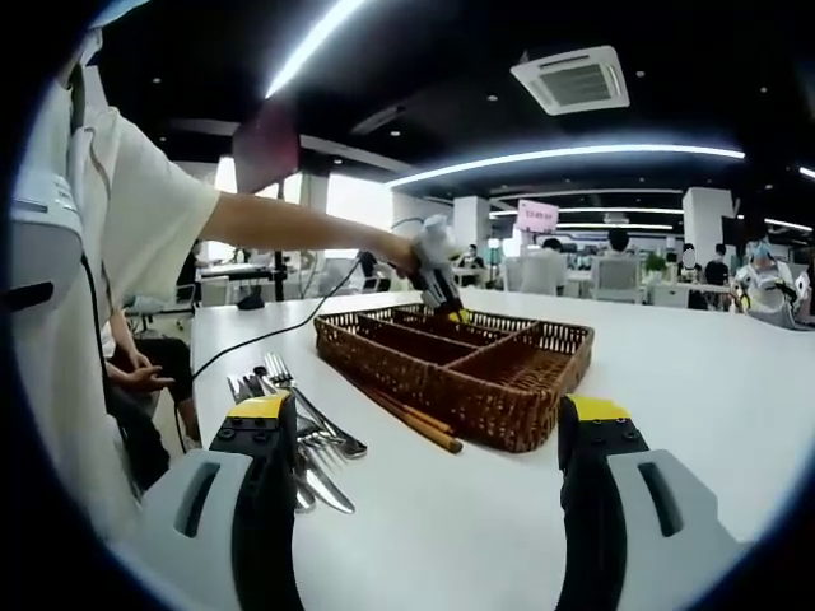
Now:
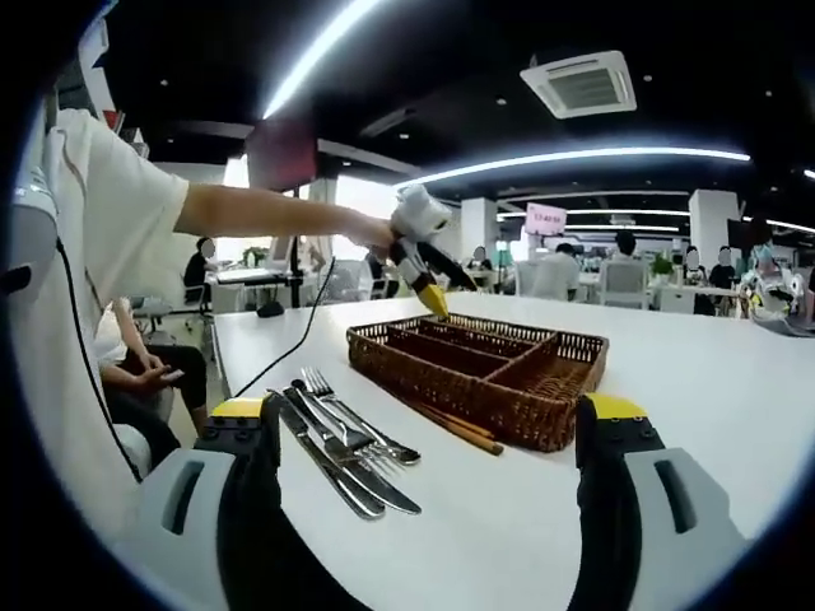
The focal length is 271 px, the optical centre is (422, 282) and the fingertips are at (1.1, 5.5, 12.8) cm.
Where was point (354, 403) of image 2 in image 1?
[310, 390]
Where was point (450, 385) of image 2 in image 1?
[410, 373]
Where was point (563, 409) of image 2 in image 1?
[532, 401]
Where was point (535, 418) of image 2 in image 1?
[500, 411]
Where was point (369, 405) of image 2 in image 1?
[325, 393]
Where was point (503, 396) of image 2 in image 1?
[464, 385]
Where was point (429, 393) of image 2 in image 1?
[389, 382]
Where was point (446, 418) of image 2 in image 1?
[403, 409]
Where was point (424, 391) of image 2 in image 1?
[384, 379]
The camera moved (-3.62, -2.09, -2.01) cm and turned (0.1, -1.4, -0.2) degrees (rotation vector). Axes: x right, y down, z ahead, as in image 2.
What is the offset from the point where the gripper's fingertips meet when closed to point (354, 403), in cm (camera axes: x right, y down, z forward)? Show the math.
In image 1: (310, 390)
Lens distortion: too large to triangulate
Depth by eye ≈ 28.4 cm
Right of the camera ≈ -7.9 cm
Down from the camera ≈ 14.0 cm
Offset = (right, down, depth) - fingertips = (-7.9, 14.0, 28.4) - (1.1, 5.5, 12.8) = (-9.0, 8.5, 15.6) cm
If I closed now, would that point be between the fingertips? no
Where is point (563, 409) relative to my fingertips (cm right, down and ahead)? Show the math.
In image 1: (532, 401)
Lens distortion: too large to triangulate
Depth by eye ≈ 18.2 cm
Right of the camera ≈ 11.6 cm
Down from the camera ≈ 10.4 cm
Offset = (right, down, depth) - fingertips = (11.6, 10.4, 18.2) - (1.1, 5.5, 12.8) = (10.5, 4.9, 5.4) cm
If I closed now, would that point be between the fingertips? no
